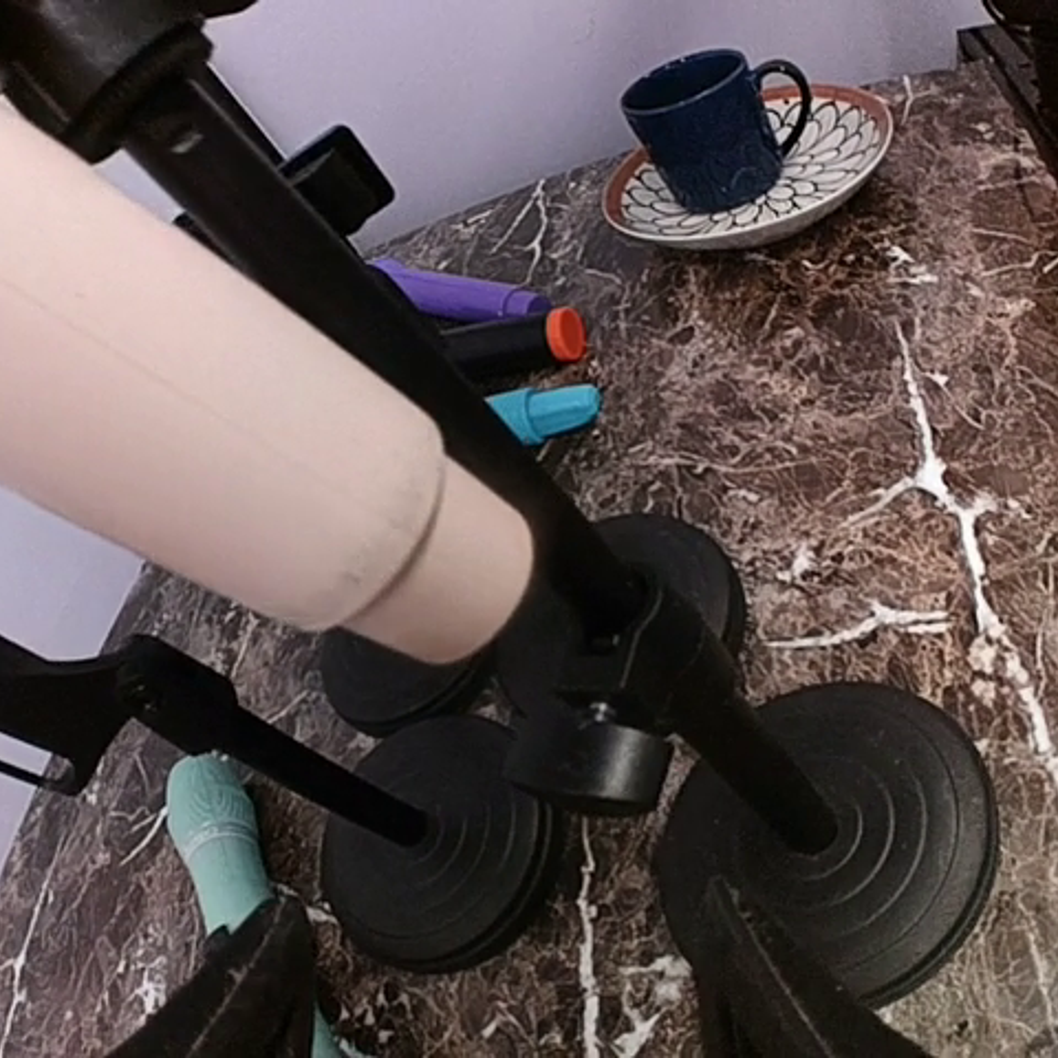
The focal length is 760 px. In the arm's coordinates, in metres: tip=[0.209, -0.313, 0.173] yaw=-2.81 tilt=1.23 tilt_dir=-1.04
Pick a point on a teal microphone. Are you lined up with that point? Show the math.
Teal microphone: at (210, 805)
Going straight down, the gripper lands at: (762, 1013)
Offset right in the image ≈ -0.228 m
Offset up in the image ≈ 0.108 m
Image right, in the arm's axes = (cos(yaw), sin(yaw)) = (cos(-2.81), sin(-2.81)) = (-0.946, -0.326)
Image up, in the arm's axes = (-sin(yaw), cos(yaw)) = (0.326, -0.946)
Move = offset right * image right + offset up * image up = -0.228 * (-0.946, -0.326) + 0.108 * (0.326, -0.946) = (0.251, -0.028) m
Target = tip + move = (0.209, -0.313) + (0.251, -0.028) = (0.460, -0.341) m
Distance to move = sqrt(0.251^2 + (-0.028)^2) = 0.253 m
Lined up (within 0.02 m)? 0.253 >= 0.02, so no
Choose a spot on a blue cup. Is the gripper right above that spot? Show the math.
Blue cup: at (695, 111)
Going straight down, the gripper lands at: (762, 1013)
Offset right in the image ≈ 0.103 m, ignoring height (the point only appears left of the landing spot because of the viewpoint)
Offset up in the image ≈ 0.427 m
Image right, in the arm's axes = (cos(yaw), sin(yaw)) = (cos(-2.81), sin(-2.81)) = (-0.946, -0.326)
Image up, in the arm's axes = (-sin(yaw), cos(yaw)) = (0.326, -0.946)
Move = offset right * image right + offset up * image up = 0.103 * (-0.946, -0.326) + 0.427 * (0.326, -0.946) = (0.042, -0.438) m
Target = tip + move = (0.209, -0.313) + (0.042, -0.438) = (0.251, -0.751) m
Distance to move = sqrt(0.042^2 + (-0.438)^2) = 0.440 m
Lined up (within 0.02 m)? 0.440 >= 0.02, so no
